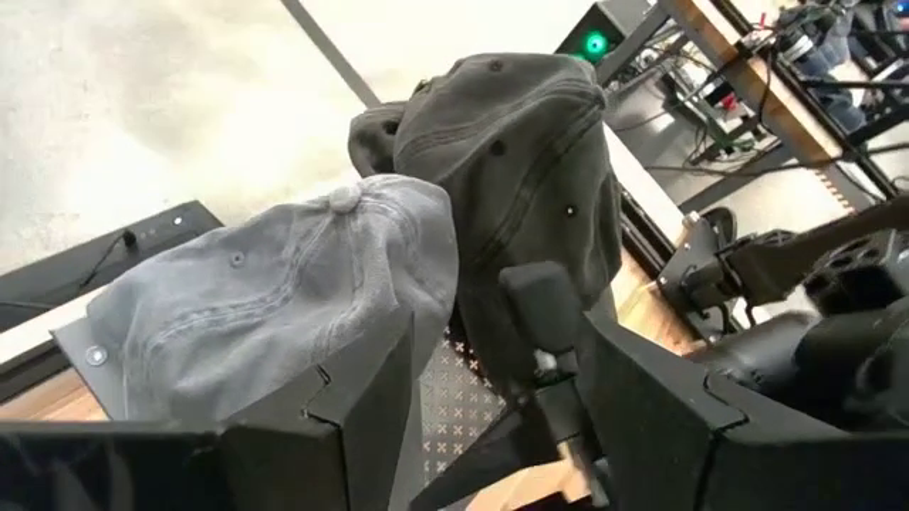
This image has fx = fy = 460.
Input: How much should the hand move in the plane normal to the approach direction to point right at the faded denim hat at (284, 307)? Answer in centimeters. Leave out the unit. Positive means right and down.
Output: -9.0, 3.7
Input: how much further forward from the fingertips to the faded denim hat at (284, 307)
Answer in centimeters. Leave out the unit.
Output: 9.3
